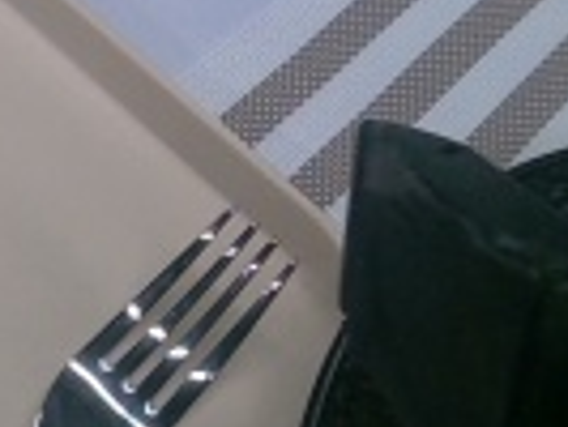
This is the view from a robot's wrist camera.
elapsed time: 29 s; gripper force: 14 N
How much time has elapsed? 29 s
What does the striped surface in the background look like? It is a pale woven-looking surface with brownish-grey stripes.
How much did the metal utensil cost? Can't tell from the photo.
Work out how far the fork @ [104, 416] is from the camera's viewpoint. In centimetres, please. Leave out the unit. 19.5
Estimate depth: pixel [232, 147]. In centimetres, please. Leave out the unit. 21.8
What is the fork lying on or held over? The fork is over a flat beige surface with a raised edge, like a tray.
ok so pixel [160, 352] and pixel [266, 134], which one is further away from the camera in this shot pixel [266, 134]
